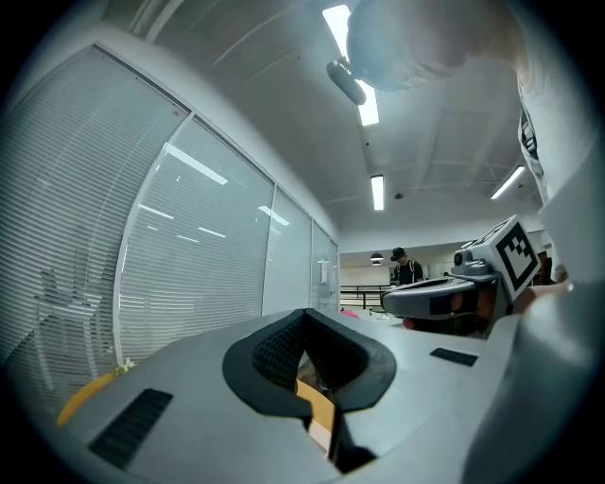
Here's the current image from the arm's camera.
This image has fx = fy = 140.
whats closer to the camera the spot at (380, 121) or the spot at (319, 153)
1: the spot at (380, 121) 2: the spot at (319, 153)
1

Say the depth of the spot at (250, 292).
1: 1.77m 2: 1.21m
2

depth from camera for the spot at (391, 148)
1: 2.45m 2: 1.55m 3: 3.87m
1

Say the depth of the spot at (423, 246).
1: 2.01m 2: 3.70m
2

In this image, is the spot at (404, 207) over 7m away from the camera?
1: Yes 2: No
2

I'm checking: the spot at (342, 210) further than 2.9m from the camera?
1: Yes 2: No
1

